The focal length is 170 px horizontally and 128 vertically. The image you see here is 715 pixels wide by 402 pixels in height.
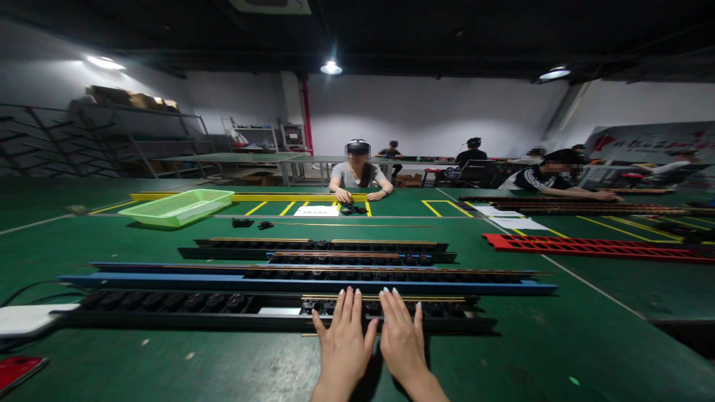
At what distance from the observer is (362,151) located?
4.339ft

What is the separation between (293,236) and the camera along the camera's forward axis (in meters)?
0.711

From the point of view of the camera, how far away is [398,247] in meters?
0.572

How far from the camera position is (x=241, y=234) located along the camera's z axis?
0.745 meters

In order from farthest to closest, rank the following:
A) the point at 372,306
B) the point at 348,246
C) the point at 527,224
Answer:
1. the point at 527,224
2. the point at 348,246
3. the point at 372,306

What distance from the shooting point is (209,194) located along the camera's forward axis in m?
1.121

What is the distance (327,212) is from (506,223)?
0.942m

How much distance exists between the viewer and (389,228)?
2.532ft

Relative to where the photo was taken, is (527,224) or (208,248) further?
(527,224)

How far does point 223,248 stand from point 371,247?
48.7 centimetres

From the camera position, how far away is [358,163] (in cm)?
137.7

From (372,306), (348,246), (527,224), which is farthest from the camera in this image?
(527,224)

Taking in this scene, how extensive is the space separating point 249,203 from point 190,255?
0.600 meters

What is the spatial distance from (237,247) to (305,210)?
43.0 centimetres

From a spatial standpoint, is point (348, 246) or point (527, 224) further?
point (527, 224)

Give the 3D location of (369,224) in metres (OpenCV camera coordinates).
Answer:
(0.036, 0.151, 0.809)

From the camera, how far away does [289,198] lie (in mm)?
1082

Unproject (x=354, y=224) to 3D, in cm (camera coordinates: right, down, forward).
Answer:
(-3.3, 14.9, 81.6)

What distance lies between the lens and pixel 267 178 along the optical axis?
3.936 m

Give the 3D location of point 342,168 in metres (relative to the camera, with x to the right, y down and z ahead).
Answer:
(-0.162, -0.353, 1.484)

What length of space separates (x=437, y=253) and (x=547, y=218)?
924mm

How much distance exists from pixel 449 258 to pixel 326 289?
397 mm
